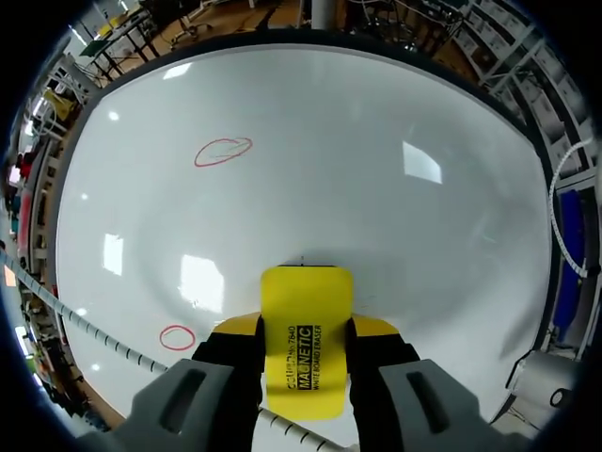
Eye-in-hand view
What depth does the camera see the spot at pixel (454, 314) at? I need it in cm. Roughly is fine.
The depth is 13cm.
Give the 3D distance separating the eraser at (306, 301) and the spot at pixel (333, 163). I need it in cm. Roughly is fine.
Around 10cm, point to point.
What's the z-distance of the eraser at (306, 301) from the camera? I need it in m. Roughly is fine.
Somewhere near 0.09m.
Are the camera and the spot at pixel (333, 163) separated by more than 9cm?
Yes.
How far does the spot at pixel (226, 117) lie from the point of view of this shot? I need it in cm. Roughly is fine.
About 14cm from the camera.
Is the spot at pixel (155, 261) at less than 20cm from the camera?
Yes.
